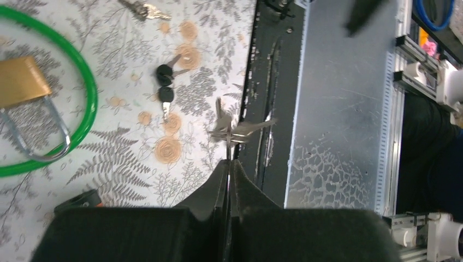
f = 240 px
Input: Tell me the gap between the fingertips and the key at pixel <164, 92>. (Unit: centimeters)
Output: 22.7 centimeters.
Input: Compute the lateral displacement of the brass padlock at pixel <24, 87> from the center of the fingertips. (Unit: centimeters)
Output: Left 22.2 centimeters.
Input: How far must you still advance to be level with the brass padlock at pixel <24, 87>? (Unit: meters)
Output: 0.117 meters.
